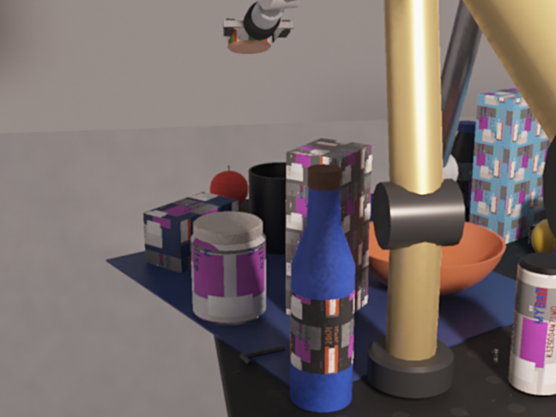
If you measured from the camera, would the can seen at column 247, row 43 or point column 283, row 305 be closer?
=> Point column 283, row 305.
Taking depth into account, what's the distance between the can seen at column 247, row 43 and the box seen at column 178, row 228, in centimetres? Roughly is fine.
=> ~62 centimetres.
Find the distance between point column 399, row 377 and the camera. I need it in centimetres. Roughly is fine.
=> ~86 centimetres.
depth from camera for the hex key seen at column 260, row 353
I need it in centimetres. Roughly is fine.
=> ~95 centimetres.
Is point column 544, row 335 further away from the camera than the box seen at column 178, row 228? Reply YES or NO.
=> NO.
Which of point column 317, row 359 and point column 527, row 199 is the camera farther from?
=> Point column 527, row 199.
is point column 527, row 23 more distant from the lens than point column 282, row 198
Reply YES or NO.
=> NO.
what is distance between the hex key seen at column 260, row 353 and point column 527, row 23
I need it in centimetres. Roughly is fine.
=> ~52 centimetres.
